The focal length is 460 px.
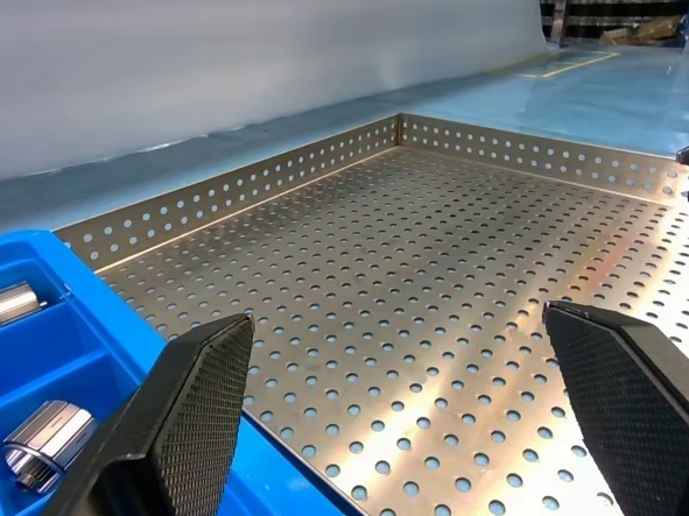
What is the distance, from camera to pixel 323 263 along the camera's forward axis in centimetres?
34.0

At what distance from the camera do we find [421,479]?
0.621ft

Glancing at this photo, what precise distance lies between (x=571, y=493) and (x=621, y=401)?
13.8cm

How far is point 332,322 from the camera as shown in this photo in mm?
281

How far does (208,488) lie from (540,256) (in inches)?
12.27

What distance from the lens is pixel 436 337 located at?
266 mm

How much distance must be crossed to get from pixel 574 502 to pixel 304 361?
0.466 feet

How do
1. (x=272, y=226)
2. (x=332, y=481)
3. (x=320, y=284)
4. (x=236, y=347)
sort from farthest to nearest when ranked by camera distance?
(x=272, y=226) → (x=320, y=284) → (x=332, y=481) → (x=236, y=347)

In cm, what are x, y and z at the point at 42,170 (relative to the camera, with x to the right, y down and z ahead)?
(-34.4, -10.0, 52.5)

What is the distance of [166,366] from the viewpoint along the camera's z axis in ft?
0.252

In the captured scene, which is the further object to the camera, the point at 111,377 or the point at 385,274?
the point at 385,274

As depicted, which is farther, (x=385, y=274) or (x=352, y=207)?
(x=352, y=207)

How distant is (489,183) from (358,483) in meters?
0.346

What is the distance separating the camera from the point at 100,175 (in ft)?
1.687

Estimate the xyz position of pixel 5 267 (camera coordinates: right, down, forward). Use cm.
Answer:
(-19.2, 0.5, 26.1)

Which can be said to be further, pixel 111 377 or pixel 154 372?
pixel 111 377

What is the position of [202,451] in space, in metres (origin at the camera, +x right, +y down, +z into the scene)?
(-0.023, 0.032, 0.075)

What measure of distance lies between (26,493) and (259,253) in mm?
215

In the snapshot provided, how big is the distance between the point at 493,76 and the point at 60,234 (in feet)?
2.788

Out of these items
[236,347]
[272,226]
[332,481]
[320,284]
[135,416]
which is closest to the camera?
[135,416]

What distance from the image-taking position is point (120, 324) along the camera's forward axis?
192 mm

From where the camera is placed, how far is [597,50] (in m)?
1.193

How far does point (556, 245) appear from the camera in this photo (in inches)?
13.76
